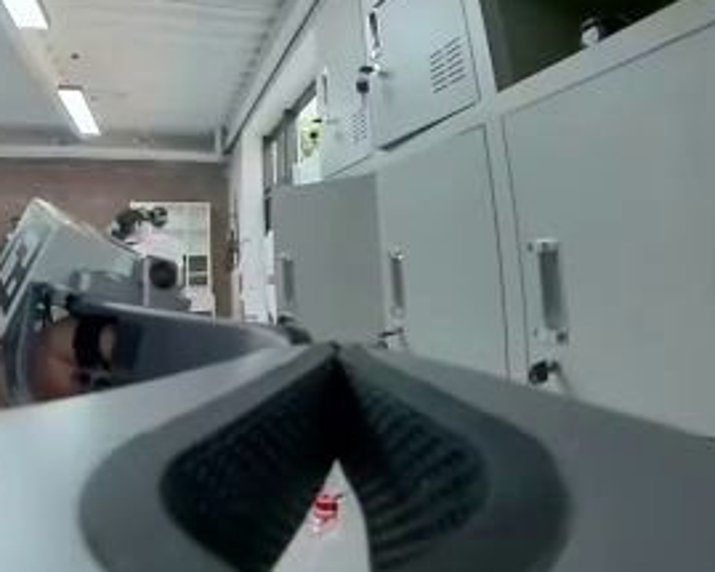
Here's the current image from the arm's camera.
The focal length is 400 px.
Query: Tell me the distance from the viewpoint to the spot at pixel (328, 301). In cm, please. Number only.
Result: 80.2
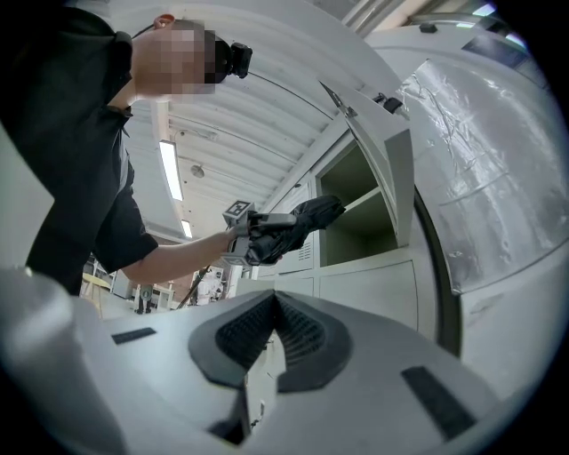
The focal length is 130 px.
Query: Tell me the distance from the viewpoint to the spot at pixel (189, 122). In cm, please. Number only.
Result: 118.8
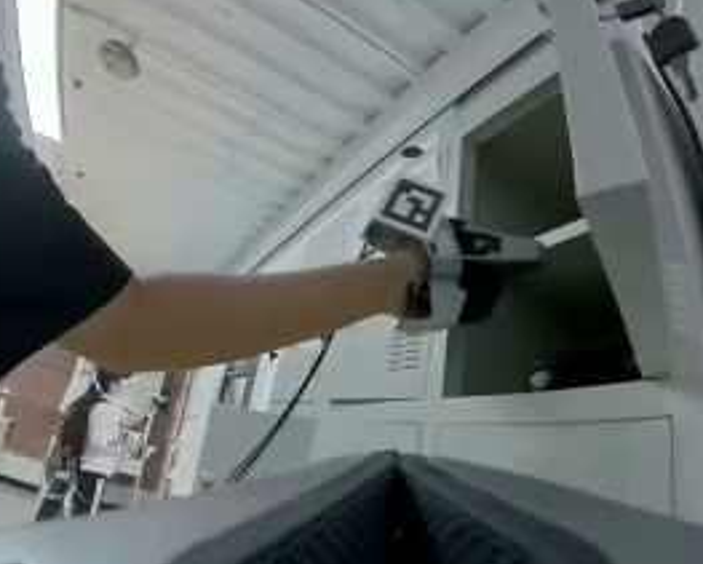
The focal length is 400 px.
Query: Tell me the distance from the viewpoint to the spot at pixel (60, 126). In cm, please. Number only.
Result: 190.0
